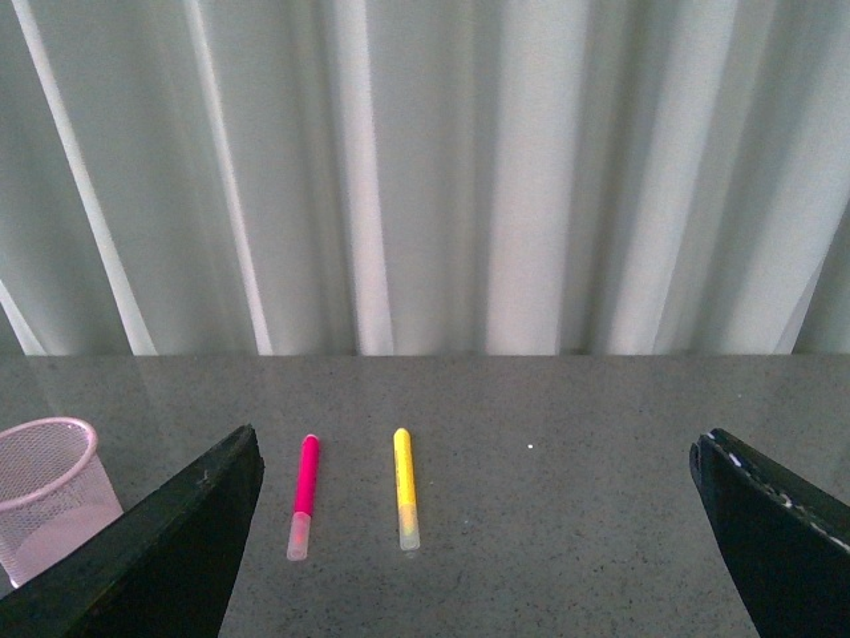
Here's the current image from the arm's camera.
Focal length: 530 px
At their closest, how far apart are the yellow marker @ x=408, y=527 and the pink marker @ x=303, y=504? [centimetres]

Approximately 7.1 cm

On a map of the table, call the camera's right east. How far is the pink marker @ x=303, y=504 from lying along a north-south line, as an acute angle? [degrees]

Approximately 4 degrees

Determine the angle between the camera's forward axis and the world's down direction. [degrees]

Approximately 62 degrees

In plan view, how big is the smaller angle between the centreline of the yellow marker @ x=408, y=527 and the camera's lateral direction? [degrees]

Approximately 86 degrees

